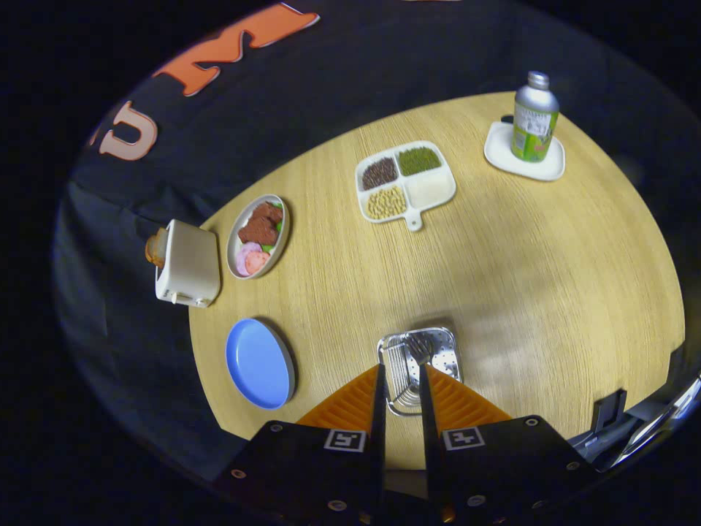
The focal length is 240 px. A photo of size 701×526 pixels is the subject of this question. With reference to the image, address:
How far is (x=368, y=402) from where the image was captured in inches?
3.74

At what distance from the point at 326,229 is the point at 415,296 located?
21.4cm

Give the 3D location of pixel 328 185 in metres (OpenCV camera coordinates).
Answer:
(-0.051, -0.180, 0.463)

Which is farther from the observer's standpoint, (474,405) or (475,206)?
(475,206)

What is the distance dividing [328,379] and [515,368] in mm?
274

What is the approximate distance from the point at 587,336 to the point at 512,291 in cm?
12.8

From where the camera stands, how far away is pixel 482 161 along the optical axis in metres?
0.304

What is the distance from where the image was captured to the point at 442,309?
27.8cm

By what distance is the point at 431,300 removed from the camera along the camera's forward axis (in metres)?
0.289

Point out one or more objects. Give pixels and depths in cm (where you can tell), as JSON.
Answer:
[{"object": "blue plate", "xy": [258, 362], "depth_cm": 41.5}, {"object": "wire cutlery holder", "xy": [437, 358]}]

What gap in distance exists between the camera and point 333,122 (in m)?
0.537

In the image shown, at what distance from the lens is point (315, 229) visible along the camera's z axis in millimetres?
439

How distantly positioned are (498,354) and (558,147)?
0.386 meters

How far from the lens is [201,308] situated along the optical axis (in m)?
0.604

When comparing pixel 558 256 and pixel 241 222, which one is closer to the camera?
pixel 558 256

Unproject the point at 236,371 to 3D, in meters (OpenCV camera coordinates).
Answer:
(-0.262, 0.257, 0.425)

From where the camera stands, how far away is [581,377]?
151 mm

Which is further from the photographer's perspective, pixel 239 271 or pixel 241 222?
pixel 241 222
